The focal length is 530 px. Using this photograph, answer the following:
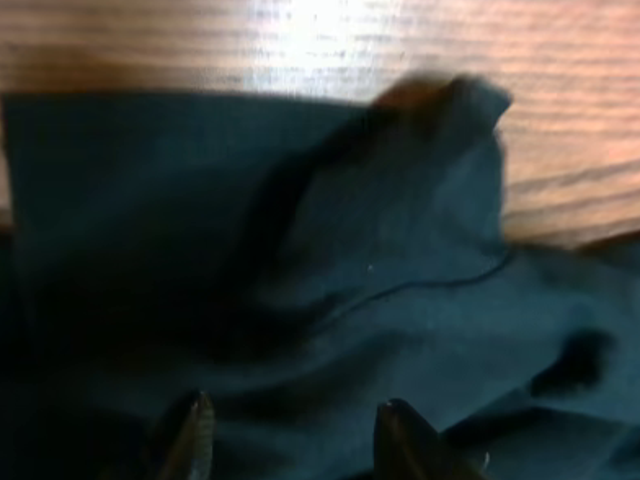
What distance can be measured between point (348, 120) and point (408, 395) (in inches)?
3.38

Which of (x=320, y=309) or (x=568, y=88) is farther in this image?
(x=568, y=88)

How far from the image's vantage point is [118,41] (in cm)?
14.3

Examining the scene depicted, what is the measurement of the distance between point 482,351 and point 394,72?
9.2 centimetres

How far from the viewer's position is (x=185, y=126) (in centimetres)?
15.3

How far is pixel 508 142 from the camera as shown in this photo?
177 millimetres

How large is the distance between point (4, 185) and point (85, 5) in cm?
5.7

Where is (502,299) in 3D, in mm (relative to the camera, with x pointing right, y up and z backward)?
(58, -19, -171)

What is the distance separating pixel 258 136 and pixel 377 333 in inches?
2.72

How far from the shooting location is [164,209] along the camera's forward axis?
0.528 ft

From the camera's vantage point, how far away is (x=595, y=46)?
171 mm

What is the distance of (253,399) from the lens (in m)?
0.152

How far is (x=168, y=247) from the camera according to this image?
16.6 cm

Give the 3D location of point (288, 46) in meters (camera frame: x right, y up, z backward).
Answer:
(-0.009, 0.056, -0.153)

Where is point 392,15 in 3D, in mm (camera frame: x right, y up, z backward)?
(21, 66, -155)

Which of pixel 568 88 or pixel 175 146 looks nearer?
pixel 175 146

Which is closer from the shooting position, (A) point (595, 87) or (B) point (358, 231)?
(B) point (358, 231)

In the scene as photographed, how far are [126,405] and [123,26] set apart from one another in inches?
4.21

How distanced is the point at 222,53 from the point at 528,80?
0.317ft

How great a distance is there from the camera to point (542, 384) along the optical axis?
188 millimetres

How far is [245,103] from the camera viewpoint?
0.508ft
